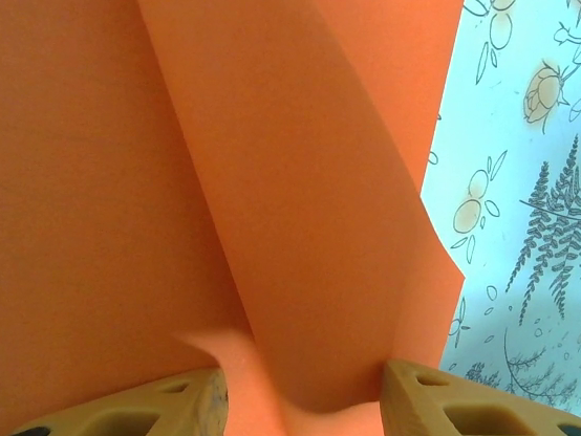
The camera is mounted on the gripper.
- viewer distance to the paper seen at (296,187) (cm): 8.2
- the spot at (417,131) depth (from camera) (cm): 10.1
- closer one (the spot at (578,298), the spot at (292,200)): spot at (292,200)
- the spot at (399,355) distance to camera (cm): 10.9
